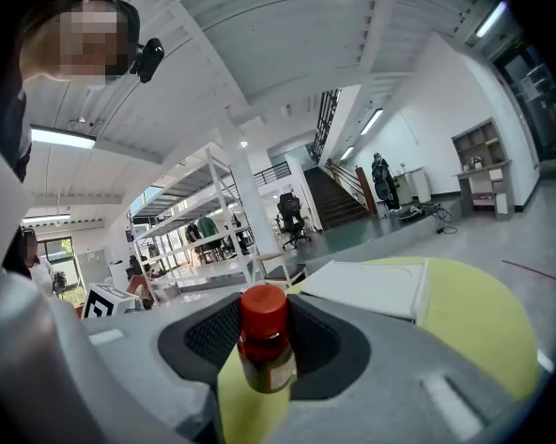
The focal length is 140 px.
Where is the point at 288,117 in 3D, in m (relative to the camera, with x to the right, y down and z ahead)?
(0.669, -5.707, 6.823)

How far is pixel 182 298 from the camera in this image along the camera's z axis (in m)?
2.224

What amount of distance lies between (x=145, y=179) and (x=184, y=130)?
58.83 inches

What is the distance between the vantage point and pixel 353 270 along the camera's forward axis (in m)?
0.301

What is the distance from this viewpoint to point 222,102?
1683 mm

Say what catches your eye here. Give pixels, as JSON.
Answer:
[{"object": "small bottle", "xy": [266, 344]}]

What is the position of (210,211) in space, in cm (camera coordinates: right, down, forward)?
(-106.9, -16.9, 211.9)

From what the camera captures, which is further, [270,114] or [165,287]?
[270,114]

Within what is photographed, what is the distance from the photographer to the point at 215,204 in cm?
176.4

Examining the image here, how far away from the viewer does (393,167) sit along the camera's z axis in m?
3.303

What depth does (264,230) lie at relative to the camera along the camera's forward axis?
1.888 metres

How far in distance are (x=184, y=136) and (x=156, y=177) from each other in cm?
111.7

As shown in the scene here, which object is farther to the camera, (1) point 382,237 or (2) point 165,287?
(2) point 165,287

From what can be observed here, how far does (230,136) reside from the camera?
188.0cm

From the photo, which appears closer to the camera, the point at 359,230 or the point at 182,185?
the point at 182,185

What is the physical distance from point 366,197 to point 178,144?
4.313 metres

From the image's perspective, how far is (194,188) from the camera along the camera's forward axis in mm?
1994

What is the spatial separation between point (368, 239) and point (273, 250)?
135.0cm
